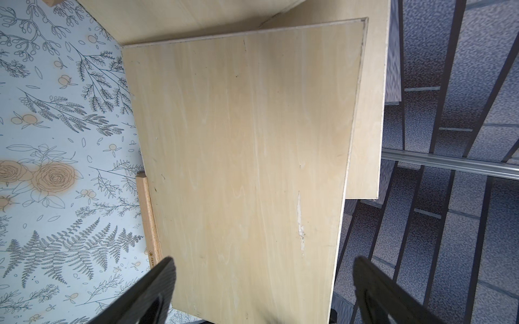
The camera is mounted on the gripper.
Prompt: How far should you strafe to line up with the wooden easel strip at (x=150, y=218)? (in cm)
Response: 19.4 cm to the left.

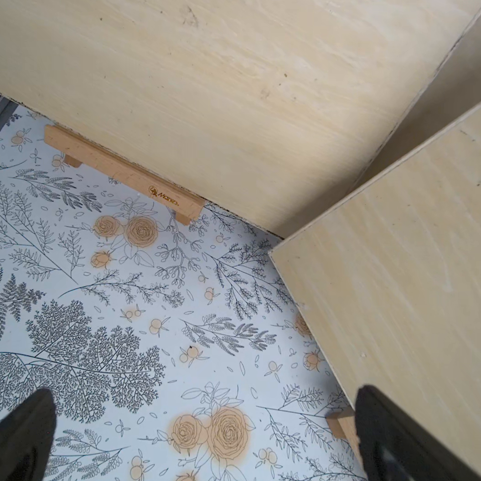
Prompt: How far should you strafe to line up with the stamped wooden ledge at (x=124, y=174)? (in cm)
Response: 8.5 cm to the left.

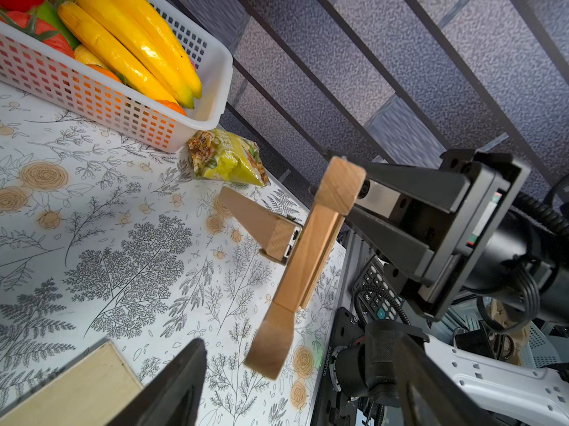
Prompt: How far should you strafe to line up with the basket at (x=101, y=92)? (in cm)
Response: 24.3 cm to the left.

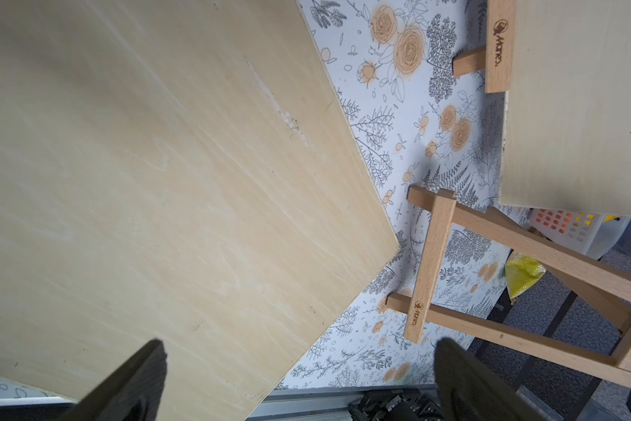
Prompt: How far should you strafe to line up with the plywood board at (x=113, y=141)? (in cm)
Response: 11.3 cm to the left.

